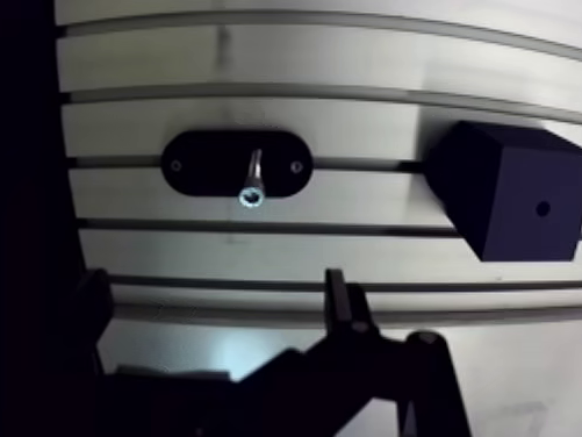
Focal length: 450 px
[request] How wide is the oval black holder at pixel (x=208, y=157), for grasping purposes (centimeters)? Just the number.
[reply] 4.4
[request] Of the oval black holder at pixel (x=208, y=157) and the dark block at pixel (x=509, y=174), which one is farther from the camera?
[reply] oval black holder
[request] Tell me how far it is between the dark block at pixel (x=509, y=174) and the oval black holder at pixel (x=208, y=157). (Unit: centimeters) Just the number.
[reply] 19.1
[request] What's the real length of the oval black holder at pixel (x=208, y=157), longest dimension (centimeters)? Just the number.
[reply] 10.4
